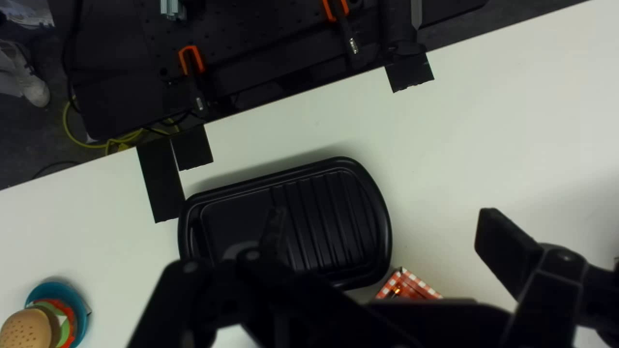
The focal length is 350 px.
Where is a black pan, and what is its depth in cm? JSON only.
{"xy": [329, 227], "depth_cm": 44.7}
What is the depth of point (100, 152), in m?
1.57
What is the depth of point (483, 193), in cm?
42.7
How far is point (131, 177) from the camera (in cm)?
49.0
